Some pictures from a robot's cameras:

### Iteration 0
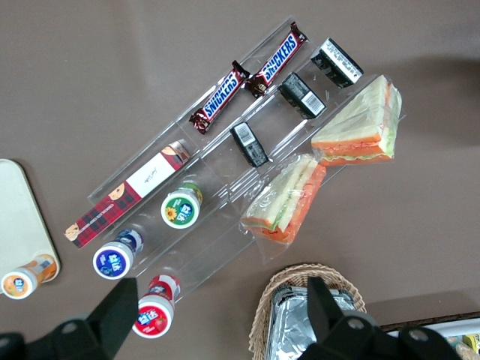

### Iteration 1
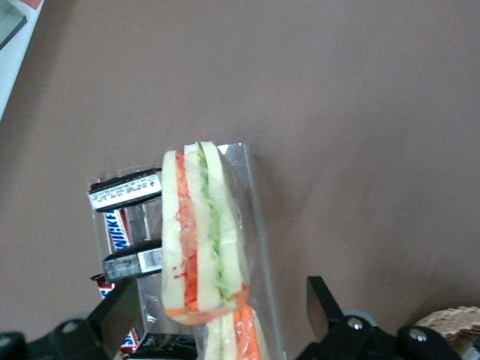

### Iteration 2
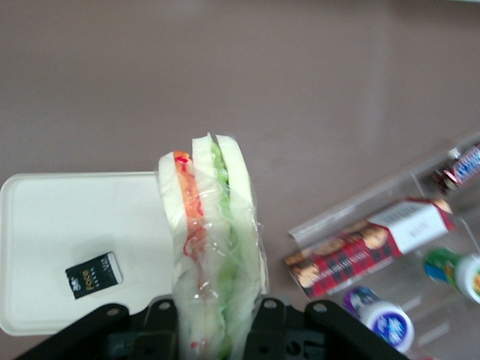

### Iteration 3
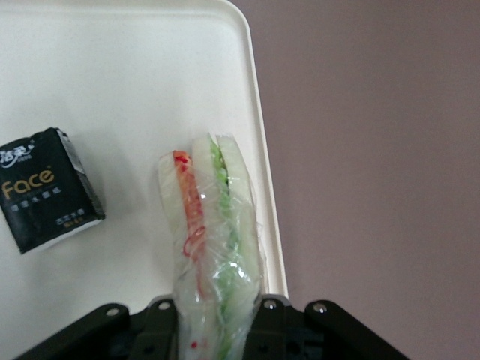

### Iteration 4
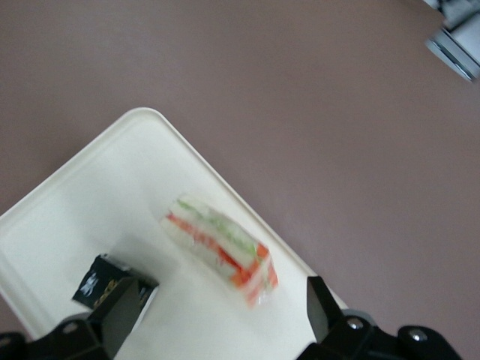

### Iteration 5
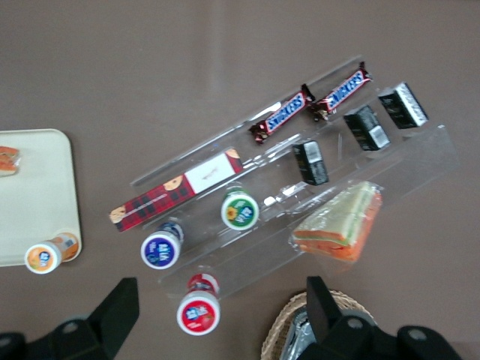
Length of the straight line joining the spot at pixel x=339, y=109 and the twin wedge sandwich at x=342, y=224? The direct distance between the spot at pixel x=339, y=109 and the twin wedge sandwich at x=342, y=224 works out to 11.9 inches.
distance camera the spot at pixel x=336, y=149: The distance between the lens and the spot at pixel x=336, y=149 is 23.4 inches.
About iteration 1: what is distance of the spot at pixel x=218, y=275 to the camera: The z-distance from the camera to the spot at pixel x=218, y=275 is 6.7 inches.
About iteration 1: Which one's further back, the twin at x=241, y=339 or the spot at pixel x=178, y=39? Between the twin at x=241, y=339 and the spot at pixel x=178, y=39, the object deeper in the scene is the spot at pixel x=178, y=39.
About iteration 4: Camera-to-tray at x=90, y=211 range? The distance between the camera and the tray at x=90, y=211 comes out to 13.6 inches.
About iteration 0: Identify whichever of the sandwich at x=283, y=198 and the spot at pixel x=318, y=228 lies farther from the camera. Seen from the camera, of the sandwich at x=283, y=198 and the spot at pixel x=318, y=228 the further one is the spot at pixel x=318, y=228.
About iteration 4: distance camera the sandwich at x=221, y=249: The distance between the camera and the sandwich at x=221, y=249 comes out to 10.1 inches.
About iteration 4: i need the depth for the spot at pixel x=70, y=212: Along the camera's viewing axis, the spot at pixel x=70, y=212 is 13.6 inches out.
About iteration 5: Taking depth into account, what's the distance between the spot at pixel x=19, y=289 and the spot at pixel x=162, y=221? As the crow flies, the spot at pixel x=19, y=289 to the spot at pixel x=162, y=221 is 13.0 inches.
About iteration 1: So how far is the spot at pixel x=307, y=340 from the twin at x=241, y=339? The segment joining the spot at pixel x=307, y=340 and the twin at x=241, y=339 has a length of 8.4 inches.
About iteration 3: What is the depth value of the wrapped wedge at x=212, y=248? From the lens, the wrapped wedge at x=212, y=248 is about 5.5 inches away.
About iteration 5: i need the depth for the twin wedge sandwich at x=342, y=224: The twin wedge sandwich at x=342, y=224 appears at a camera distance of 14.7 inches.
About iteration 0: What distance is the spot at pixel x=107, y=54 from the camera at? From where the picture was taken, the spot at pixel x=107, y=54 is about 21.4 inches away.
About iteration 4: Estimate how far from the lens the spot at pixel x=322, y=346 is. The spot at pixel x=322, y=346 appears at a camera distance of 3.1 inches.
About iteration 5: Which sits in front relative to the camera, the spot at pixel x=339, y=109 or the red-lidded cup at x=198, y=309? Between the spot at pixel x=339, y=109 and the red-lidded cup at x=198, y=309, the one that comes first in depth is the red-lidded cup at x=198, y=309.
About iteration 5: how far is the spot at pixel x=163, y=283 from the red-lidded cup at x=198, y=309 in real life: Straight-line distance, the red-lidded cup at x=198, y=309 to the spot at pixel x=163, y=283: 9.9 inches.
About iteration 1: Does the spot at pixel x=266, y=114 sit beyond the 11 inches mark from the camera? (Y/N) Y
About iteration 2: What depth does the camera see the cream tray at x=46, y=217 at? The cream tray at x=46, y=217 sits 19.5 inches from the camera.
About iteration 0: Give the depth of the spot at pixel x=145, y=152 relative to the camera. The depth at the spot at pixel x=145, y=152 is 22.6 inches.
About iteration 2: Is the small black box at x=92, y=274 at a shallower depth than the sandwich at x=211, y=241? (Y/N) N
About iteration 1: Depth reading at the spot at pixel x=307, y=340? The estimated depth of the spot at pixel x=307, y=340 from the camera is 16.1 inches.
